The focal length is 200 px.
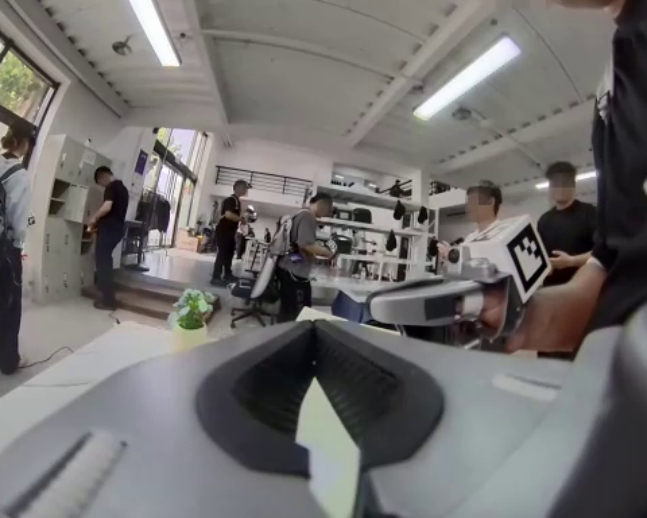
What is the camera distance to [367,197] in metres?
2.629

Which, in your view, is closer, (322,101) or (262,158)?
(322,101)

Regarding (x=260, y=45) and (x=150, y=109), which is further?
(x=150, y=109)

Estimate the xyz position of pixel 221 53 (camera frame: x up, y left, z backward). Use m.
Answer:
(2.018, 1.002, -1.228)

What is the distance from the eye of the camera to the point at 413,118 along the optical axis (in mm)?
2160

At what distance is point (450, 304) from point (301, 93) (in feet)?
8.918

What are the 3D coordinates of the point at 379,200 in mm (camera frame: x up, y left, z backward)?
(792, -783, -2675)

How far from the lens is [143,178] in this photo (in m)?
2.978

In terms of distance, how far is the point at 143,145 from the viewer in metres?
2.657

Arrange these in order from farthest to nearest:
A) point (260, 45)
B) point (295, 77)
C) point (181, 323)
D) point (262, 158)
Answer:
point (262, 158) > point (295, 77) > point (260, 45) > point (181, 323)

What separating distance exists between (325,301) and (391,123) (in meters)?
2.758

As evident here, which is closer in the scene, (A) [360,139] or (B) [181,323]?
(B) [181,323]

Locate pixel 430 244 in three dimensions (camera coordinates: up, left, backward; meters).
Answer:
(0.173, -1.613, -2.895)

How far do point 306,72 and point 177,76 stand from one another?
162.8 cm

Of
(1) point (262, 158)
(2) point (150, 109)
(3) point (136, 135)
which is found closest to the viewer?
(2) point (150, 109)

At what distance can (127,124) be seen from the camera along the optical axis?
1941mm

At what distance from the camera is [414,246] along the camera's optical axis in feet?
10.966

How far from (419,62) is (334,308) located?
258.8 cm

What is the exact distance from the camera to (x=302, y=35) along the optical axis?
1107 millimetres

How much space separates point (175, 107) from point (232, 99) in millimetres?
1056

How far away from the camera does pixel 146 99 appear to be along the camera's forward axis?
5.749 ft

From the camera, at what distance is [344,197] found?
2.795m

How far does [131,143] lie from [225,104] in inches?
86.98
